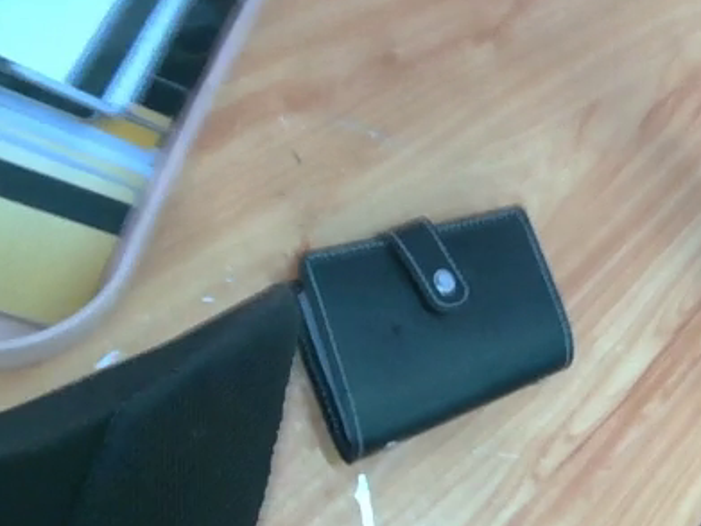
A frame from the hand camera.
Q: Is the distance from the camera to the spot at (445, 78) smaller than the distance from the camera to the spot at (242, 424)? (yes/no)
A: no
Q: In terms of distance to the camera, which is greater: the spot at (619, 426) or the spot at (104, 218)?
A: the spot at (619, 426)
Q: The spot at (189, 307) and the spot at (637, 367): which is further from the camera?
A: the spot at (637, 367)
Q: Give me the range from the camera to the spot at (658, 85).
A: 41.9 centimetres
Q: Using depth, how far is the spot at (189, 307) from the spot at (658, 85)?
A: 28.7 centimetres
Q: Straight-line distance, the spot at (242, 424) to the spot at (637, 367)?
A: 27.4 centimetres
